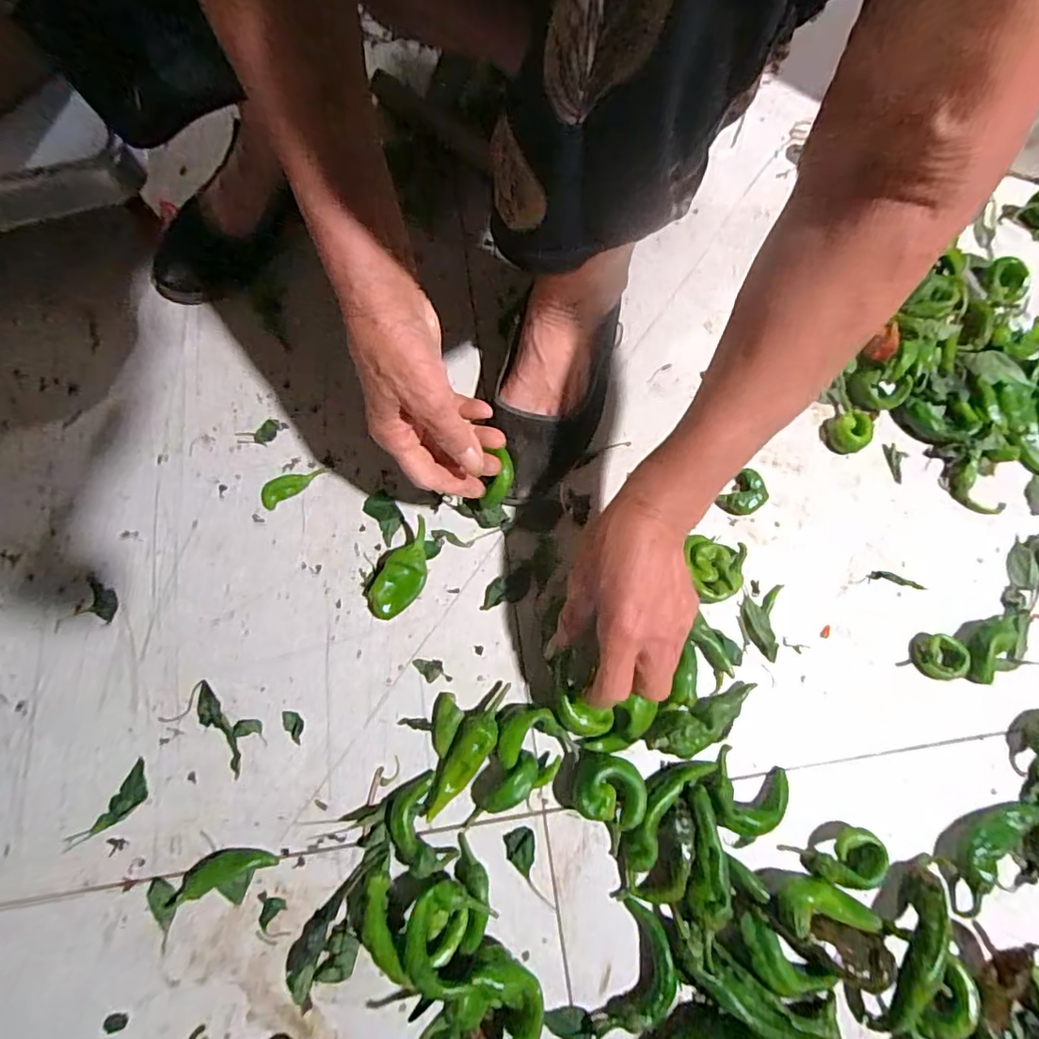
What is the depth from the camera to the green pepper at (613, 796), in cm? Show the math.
Edges: (620, 757), (620, 830)
Actual size across the view ≈ 5.2 cm
Size in the image = 830 - 757 = 73 px
Focal length ≈ 550 px
Depth = focal length × actual size / size in the image = 550 × 5.2 / 73 = 39.2 cm
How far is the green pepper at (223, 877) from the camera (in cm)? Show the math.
Edges: (166, 903), (278, 855)
Actual size across the view ≈ 8.5 cm
Size in the image = √((278 - 166)² + (903 - 855)²) = 122 px
Depth = focal length × actual size / size in the image = 550 × 8.5 / 122 = 38.3 cm
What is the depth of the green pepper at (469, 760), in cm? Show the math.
Edges: (503, 683), (431, 821)
Actual size across the view ≈ 11.4 cm
Size in the image = √((503 - 431)² + (821 - 683)²) = 156 px
Depth = focal length × actual size / size in the image = 550 × 11.4 / 156 = 40.2 cm
